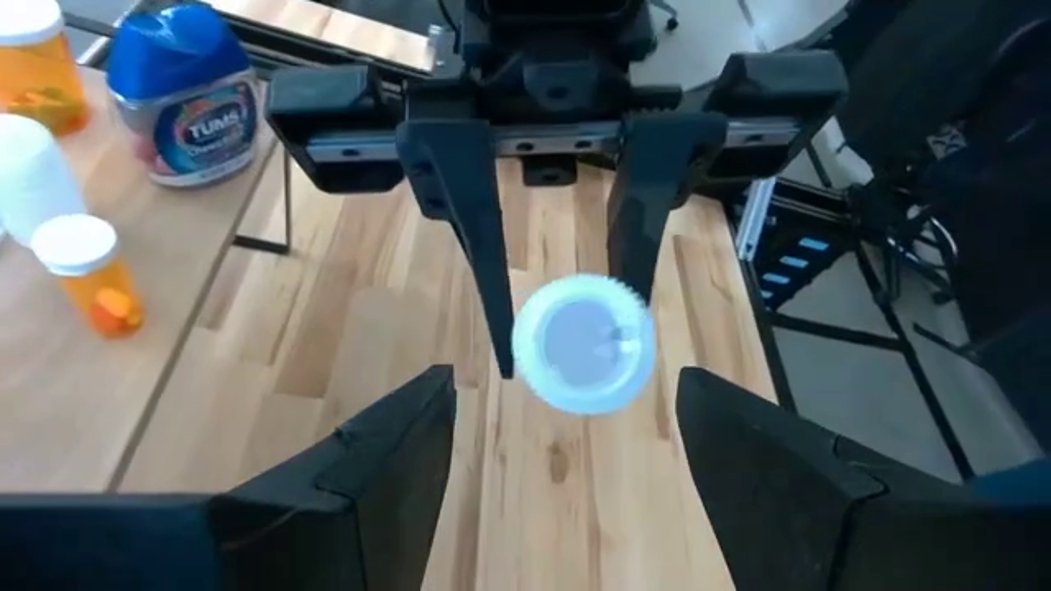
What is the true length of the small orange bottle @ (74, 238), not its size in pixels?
2.5 inches

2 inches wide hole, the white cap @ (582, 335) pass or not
Yes

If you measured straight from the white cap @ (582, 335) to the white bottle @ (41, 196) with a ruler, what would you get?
11.3 inches

